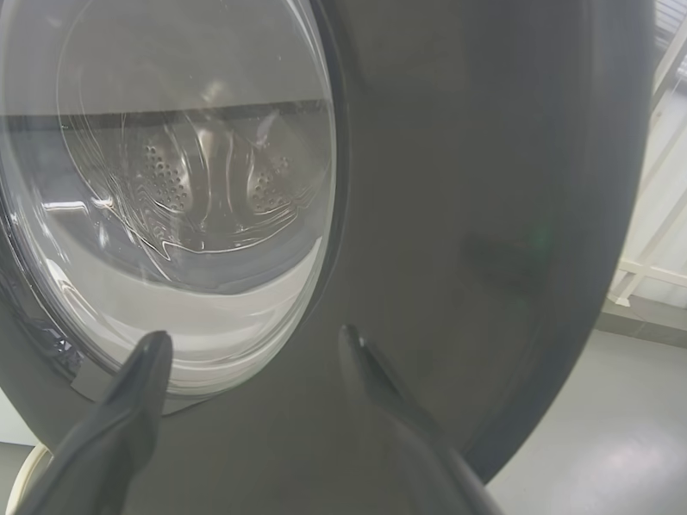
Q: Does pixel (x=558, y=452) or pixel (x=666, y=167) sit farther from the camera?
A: Pixel (x=666, y=167)
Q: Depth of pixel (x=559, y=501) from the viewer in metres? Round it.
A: Approximately 0.8 metres
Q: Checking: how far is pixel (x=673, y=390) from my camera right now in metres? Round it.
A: Approximately 1.4 metres
